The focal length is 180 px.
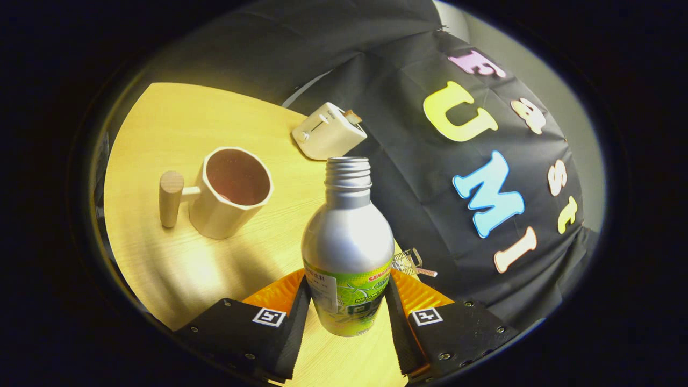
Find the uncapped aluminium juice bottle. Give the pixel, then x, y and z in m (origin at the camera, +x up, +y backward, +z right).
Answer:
(346, 252), at (-0.032, -0.090, -0.001)

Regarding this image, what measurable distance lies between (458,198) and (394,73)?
0.77 metres

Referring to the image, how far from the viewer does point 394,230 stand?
0.76 meters

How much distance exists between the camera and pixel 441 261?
0.68 m

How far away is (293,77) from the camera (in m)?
0.72

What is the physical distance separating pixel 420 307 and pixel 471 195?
0.71m

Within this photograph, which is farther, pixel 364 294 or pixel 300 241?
pixel 300 241

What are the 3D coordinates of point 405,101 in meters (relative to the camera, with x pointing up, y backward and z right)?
(0.529, -0.668, 0.262)

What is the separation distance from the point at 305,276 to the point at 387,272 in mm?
66

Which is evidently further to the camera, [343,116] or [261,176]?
[343,116]

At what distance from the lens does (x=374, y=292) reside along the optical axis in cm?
10.4

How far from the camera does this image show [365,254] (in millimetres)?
92

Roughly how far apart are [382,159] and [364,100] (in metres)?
0.38

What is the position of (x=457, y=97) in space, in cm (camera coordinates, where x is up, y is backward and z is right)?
(55.4, -56.2, 50.9)

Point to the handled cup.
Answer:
(230, 193)

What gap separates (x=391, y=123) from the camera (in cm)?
71.2

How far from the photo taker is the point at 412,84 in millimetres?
634

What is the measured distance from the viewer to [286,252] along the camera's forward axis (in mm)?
282

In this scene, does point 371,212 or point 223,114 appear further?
point 223,114
